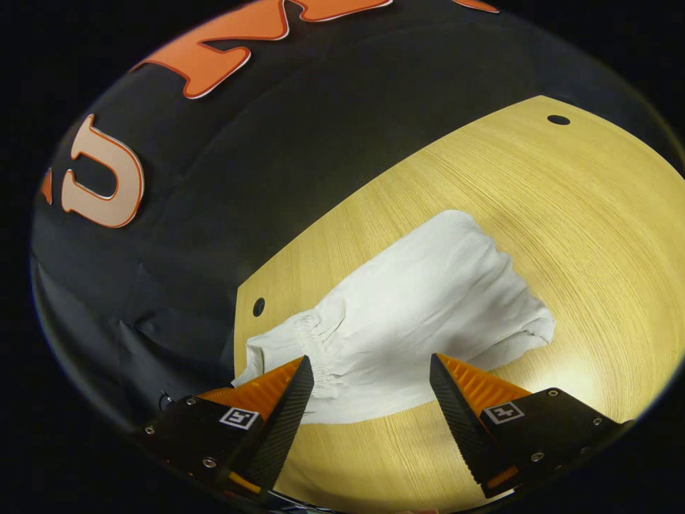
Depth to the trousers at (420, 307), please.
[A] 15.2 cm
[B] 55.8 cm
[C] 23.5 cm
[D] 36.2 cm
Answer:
C
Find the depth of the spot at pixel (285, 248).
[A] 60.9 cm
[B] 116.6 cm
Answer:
A
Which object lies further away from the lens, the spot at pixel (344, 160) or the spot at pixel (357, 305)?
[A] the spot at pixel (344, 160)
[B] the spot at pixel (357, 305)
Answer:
A
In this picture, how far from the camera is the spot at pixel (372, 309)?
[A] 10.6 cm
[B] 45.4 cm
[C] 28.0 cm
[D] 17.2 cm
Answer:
C
